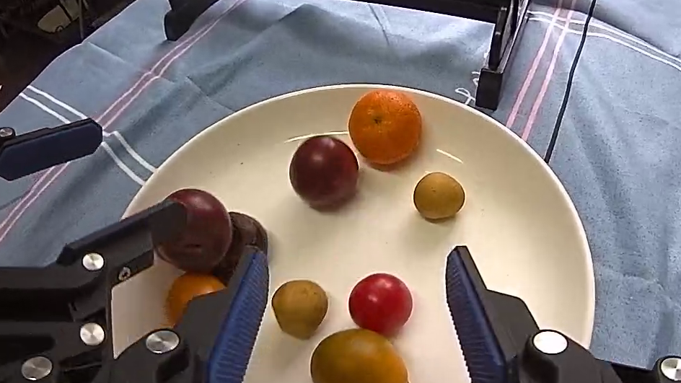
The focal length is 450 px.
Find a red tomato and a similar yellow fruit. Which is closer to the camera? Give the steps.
Red tomato: pixel (377, 303), depth: about 18.9 cm
Similar yellow fruit: pixel (357, 368), depth: about 16.2 cm
Depths: 16.2 < 18.9
Answer: similar yellow fruit
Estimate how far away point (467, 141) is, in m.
0.259
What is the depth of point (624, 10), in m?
0.378
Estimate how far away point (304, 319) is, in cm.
19.5
